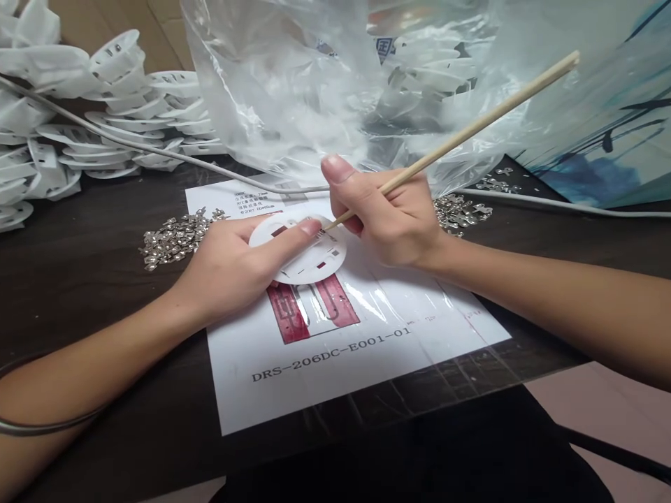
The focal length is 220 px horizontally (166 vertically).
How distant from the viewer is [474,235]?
0.228 meters

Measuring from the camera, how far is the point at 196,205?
0.762 ft

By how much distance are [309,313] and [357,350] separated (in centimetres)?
4.8

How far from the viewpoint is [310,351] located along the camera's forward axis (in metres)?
0.157

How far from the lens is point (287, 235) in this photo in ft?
0.451

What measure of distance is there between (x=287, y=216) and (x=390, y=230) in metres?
0.073

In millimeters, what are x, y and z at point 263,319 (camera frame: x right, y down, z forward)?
(-57, 71, 168)

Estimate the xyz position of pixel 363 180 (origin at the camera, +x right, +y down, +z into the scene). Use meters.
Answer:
(0.013, -0.046, 0.108)

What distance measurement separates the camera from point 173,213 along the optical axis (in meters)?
0.232

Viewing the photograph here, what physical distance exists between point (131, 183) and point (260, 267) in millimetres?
279

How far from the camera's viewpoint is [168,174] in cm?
26.4

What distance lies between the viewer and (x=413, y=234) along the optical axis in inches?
4.91

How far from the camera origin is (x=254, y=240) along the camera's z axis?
14.4 centimetres

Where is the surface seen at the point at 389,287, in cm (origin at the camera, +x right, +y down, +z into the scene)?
(4.4, 4.0, 18.7)

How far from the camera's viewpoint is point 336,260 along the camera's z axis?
16.1 cm

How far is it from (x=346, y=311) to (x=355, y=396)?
0.069 m

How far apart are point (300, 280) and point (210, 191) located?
0.195 meters
